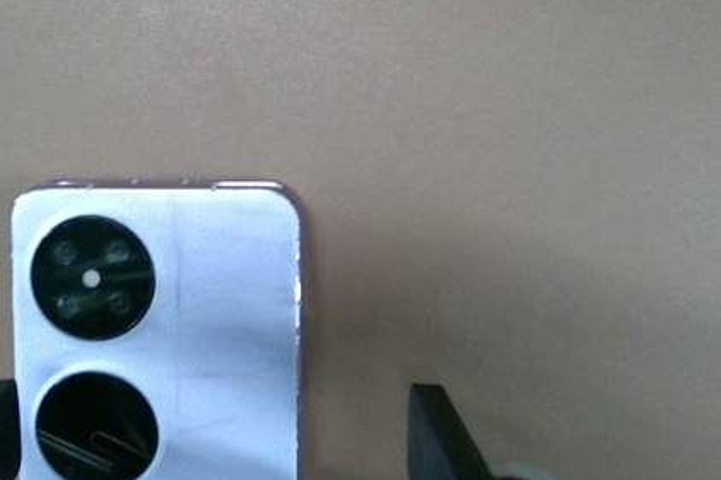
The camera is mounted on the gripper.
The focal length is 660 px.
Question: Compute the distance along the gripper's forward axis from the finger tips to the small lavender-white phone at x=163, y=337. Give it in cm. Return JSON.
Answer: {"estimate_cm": 0.6}

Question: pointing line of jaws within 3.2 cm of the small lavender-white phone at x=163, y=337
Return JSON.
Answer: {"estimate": true}

